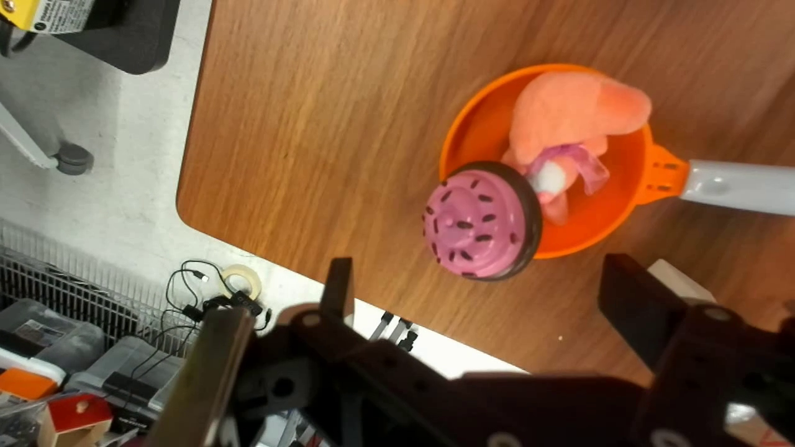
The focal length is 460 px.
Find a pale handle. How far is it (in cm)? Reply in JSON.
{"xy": [735, 185], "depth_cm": 18.1}
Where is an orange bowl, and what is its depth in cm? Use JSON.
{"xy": [641, 184], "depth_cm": 19.3}
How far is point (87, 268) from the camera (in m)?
1.321
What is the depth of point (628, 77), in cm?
20.3
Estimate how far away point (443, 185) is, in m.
0.185
